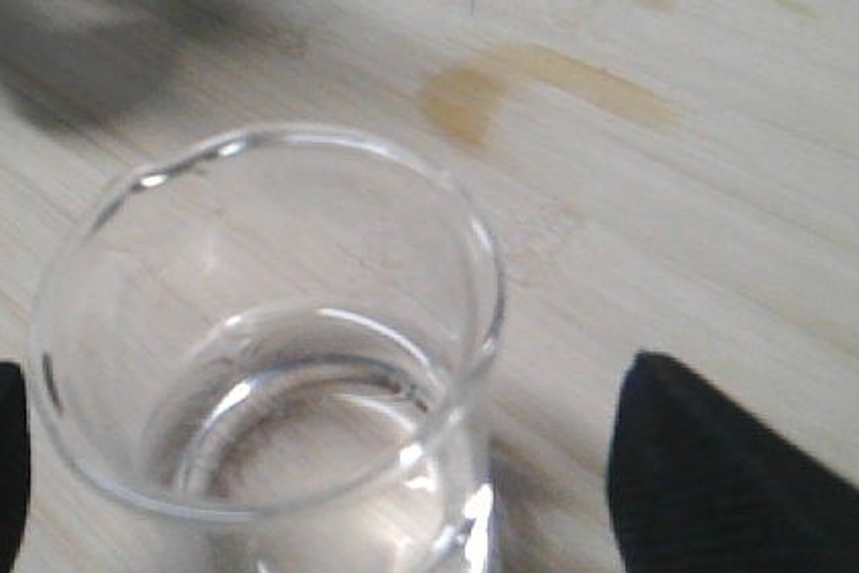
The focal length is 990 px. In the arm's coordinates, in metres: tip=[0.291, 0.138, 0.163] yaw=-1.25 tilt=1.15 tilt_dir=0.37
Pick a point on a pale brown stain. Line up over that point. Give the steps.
Pale brown stain: pixel (461, 98)
Going straight down, the gripper lands at: (368, 549)
Gap right in the picture ≈ 0.023 m
Gap up in the picture ≈ 0.094 m
Picture right, in the arm's axes = (cos(yaw), sin(yaw)) = (cos(-1.25), sin(-1.25)) = (0.315, -0.949)
Picture up, in the arm's axes = (-sin(yaw), cos(yaw)) = (0.949, 0.315)
Move = gap right × picture right + gap up × picture up = 0.023 × (0.315, -0.949) + 0.094 × (0.949, 0.315) = (0.096, 0.008) m
New position = tip + move = (0.291, 0.138) + (0.096, 0.008) = (0.387, 0.146) m
Length of the move = √(0.096² + 0.008²) = 0.096 m
Lined up before moving (within 0.02 m)? 0.096 ≥ 0.02, so no
